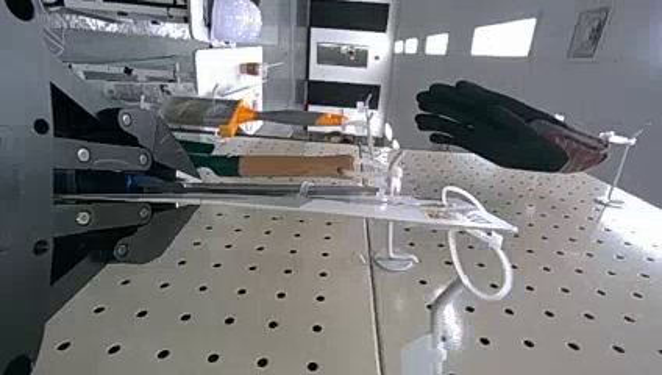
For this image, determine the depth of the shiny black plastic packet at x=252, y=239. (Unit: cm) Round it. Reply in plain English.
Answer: I don't see any shiny black plastic packet in this image.
